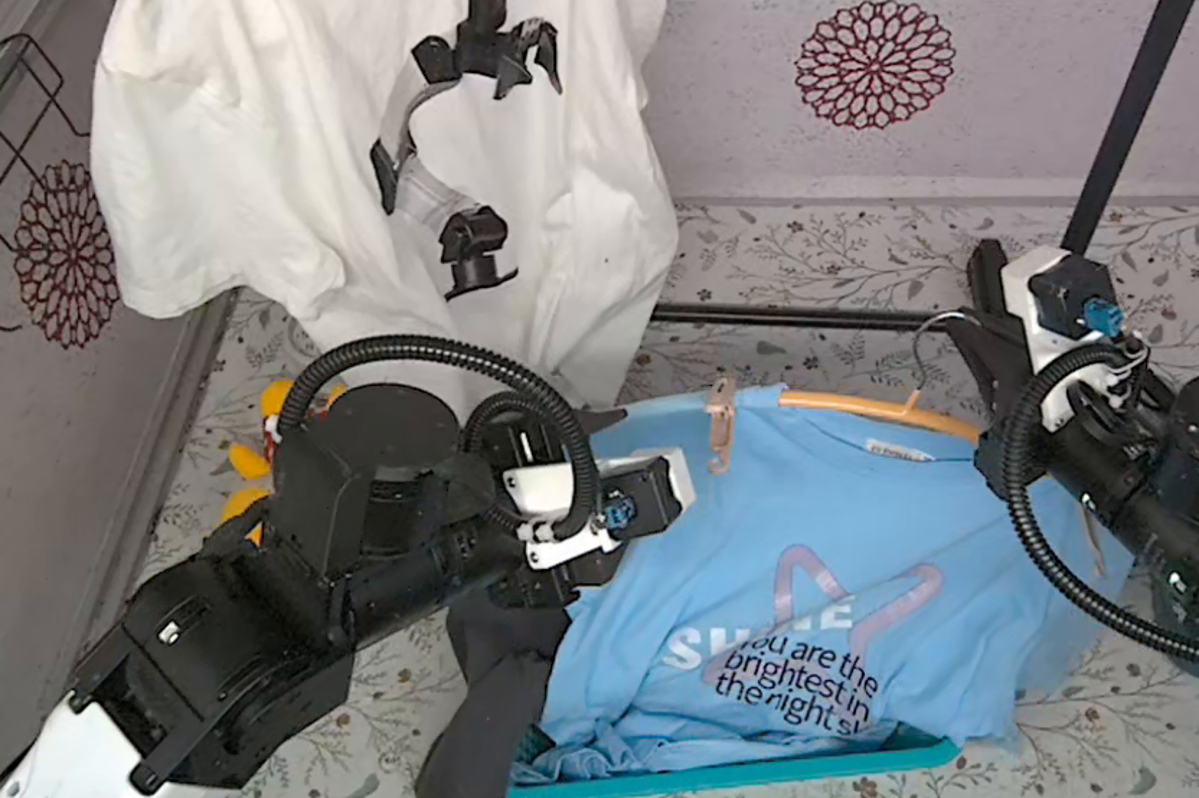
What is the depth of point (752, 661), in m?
0.777
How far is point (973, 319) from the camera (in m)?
0.631
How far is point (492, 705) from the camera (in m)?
0.771
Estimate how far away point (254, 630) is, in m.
0.437
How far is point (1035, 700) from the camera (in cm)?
88.3
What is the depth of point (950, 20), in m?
1.110
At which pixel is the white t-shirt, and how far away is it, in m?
(251, 71), 0.656 m
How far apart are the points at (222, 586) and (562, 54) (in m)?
0.496
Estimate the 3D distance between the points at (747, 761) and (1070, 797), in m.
0.268
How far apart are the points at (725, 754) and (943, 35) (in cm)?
74.1
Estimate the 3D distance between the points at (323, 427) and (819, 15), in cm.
79.6
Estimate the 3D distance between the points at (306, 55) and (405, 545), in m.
0.349
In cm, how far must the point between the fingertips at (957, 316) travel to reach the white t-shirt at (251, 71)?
45.6
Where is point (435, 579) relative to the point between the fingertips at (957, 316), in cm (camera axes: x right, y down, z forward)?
-28.1, 12.3, -14.7
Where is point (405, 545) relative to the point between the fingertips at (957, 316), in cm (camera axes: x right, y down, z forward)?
-28.5, 9.8, -18.5
